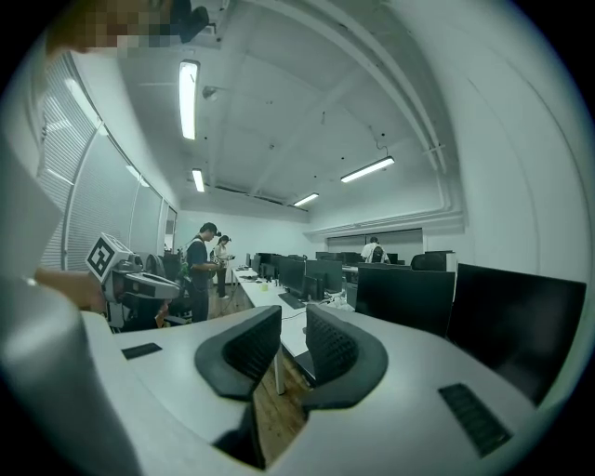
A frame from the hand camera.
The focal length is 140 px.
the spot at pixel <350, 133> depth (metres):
2.20
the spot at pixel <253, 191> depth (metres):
4.63
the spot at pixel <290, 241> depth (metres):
5.53
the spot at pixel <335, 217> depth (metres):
4.75
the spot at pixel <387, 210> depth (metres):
3.13
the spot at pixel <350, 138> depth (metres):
2.32
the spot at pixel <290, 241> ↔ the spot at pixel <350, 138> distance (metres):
4.07
